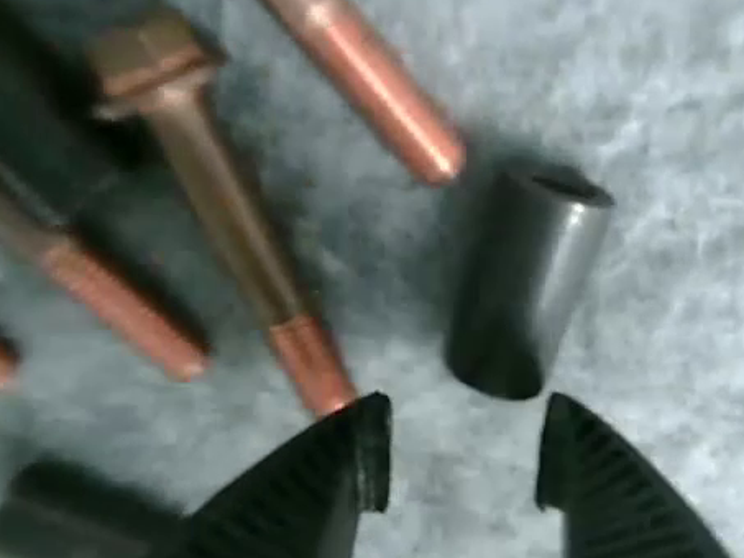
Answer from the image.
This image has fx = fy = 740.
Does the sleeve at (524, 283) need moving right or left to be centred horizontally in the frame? Left.
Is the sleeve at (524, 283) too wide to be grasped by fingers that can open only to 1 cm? Yep.
